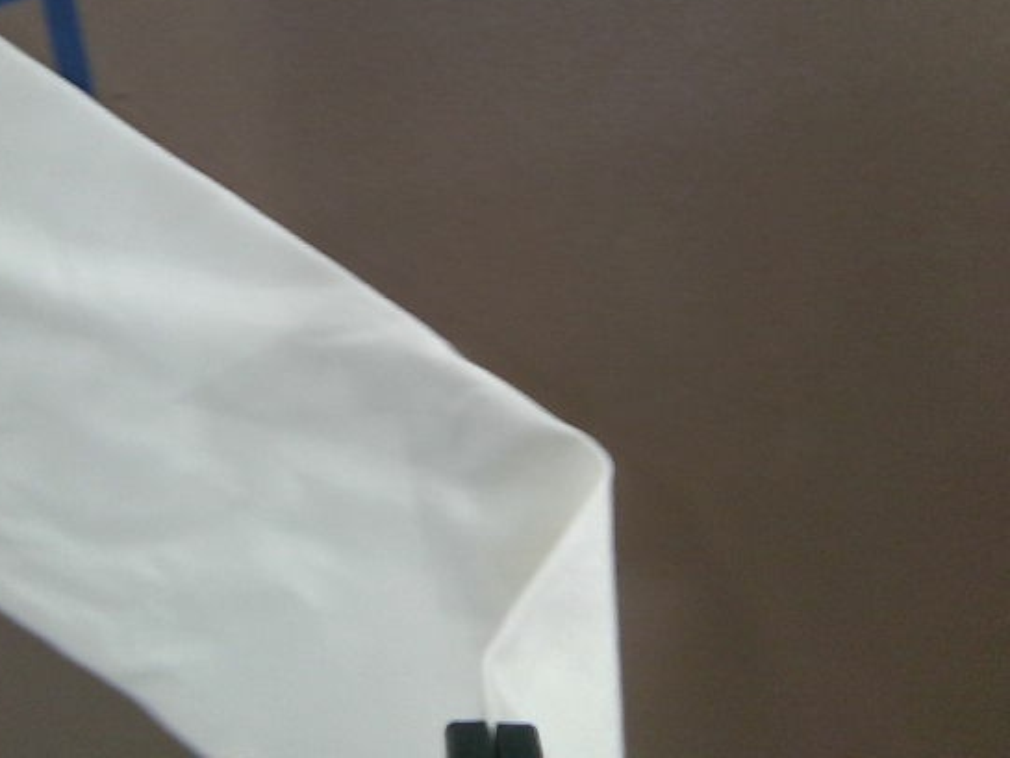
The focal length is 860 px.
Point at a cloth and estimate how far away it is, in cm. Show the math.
Position in the image: (130, 410)
Endpoints: (24, 625), (292, 235)
Span in the image = sqrt((292 - 24)^2 + (625 - 235)^2) = 473 px
True span: about 12.9 cm
Distance = focal length * true span / span in the image = 860 * 12.9 / 473 = 23.5 cm
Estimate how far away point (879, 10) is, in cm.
18.2
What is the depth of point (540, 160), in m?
0.199
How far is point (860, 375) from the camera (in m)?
0.185
